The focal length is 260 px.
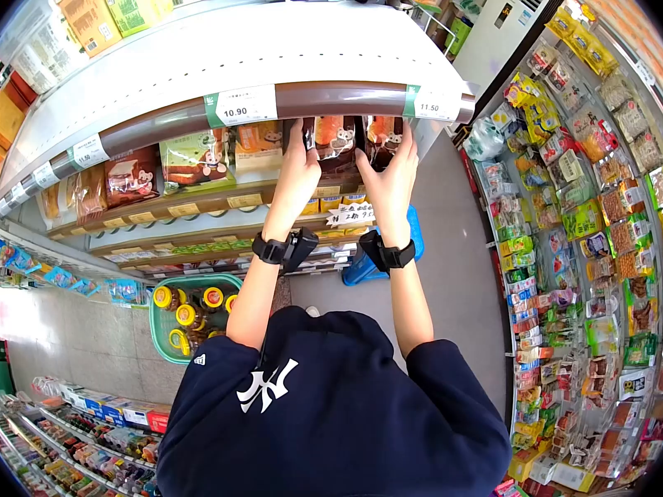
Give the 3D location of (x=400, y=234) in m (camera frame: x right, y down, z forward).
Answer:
(0.101, -0.020, 0.367)

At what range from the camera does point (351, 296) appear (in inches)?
62.22

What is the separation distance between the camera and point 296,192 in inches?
12.84

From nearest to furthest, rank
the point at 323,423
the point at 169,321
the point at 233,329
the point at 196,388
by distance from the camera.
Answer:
the point at 323,423 → the point at 196,388 → the point at 233,329 → the point at 169,321

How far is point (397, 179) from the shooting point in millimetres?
350

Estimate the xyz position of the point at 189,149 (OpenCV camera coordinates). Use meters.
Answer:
(-0.220, -0.154, 0.330)

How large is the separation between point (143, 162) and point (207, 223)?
0.776ft

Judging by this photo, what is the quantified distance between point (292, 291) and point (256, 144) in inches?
47.97

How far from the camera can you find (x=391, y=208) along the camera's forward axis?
1.163 ft

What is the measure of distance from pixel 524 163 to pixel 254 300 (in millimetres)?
1819

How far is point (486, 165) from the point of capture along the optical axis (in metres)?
1.651

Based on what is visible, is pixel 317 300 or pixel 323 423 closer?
pixel 323 423

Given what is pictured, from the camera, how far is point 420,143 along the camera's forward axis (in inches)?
15.03

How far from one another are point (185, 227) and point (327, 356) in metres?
0.446

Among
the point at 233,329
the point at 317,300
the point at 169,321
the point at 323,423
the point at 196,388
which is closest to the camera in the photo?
the point at 323,423

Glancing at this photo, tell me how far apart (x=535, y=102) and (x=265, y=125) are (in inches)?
66.24

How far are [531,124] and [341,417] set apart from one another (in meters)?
1.775

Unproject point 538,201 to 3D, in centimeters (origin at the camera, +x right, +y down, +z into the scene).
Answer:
(136.2, -30.4, 124.3)

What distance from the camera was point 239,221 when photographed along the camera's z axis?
1.832 ft

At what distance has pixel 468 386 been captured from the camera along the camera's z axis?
0.278 metres

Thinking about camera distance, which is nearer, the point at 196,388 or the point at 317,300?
the point at 196,388

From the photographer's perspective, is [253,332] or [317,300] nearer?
[253,332]

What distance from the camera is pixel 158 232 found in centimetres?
53.5
